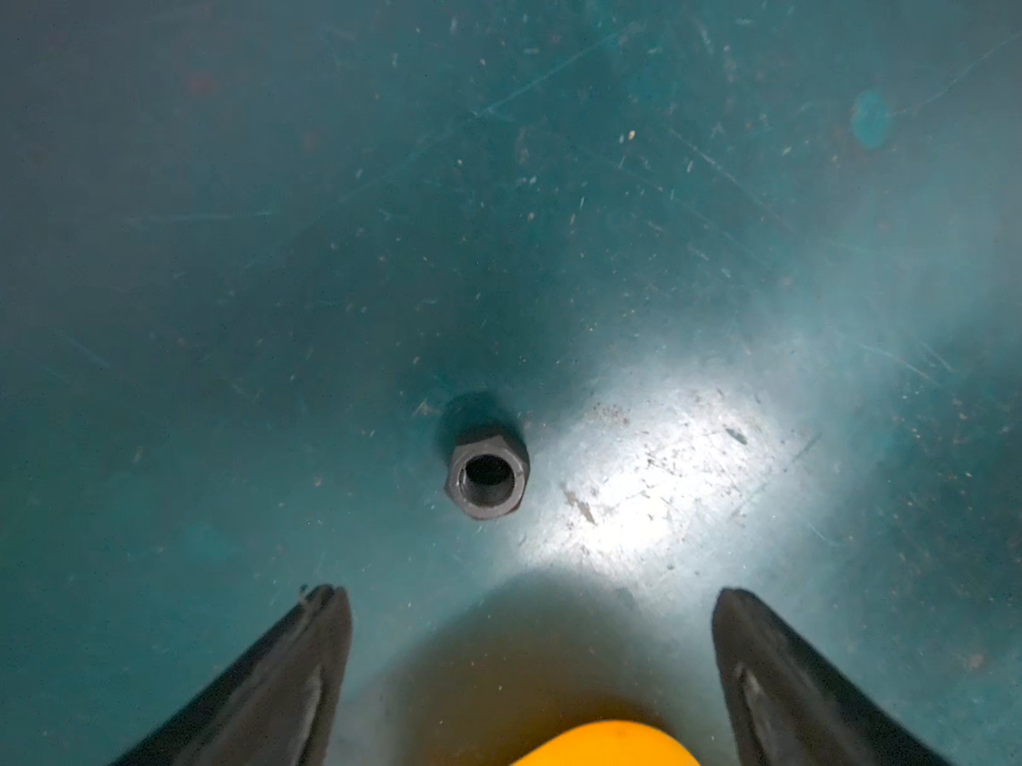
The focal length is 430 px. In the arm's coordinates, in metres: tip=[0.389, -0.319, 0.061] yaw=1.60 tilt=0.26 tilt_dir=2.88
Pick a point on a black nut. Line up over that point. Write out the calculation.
Black nut: pixel (489, 464)
Where the gripper would land: (521, 501)
Offset right in the image ~ -0.011 m
Offset up in the image ~ 0.014 m
Image right, in the arm's axes = (cos(yaw), sin(yaw)) = (cos(1.60), sin(1.60)) = (-0.029, 1.000)
Image up, in the arm's axes = (-sin(yaw), cos(yaw)) = (-1.000, -0.029)
Move = offset right * image right + offset up * image up = -0.011 * (-0.029, 1.000) + 0.014 * (-1.000, -0.029) = (-0.014, -0.011) m
New position = tip + move = (0.389, -0.319) + (-0.014, -0.011) = (0.375, -0.330) m
Length of the move = sqrt((-0.014)**2 + (-0.011)**2) = 0.018 m
Lined up already (within 0.02 m)? 0.018 < 0.02, so yes
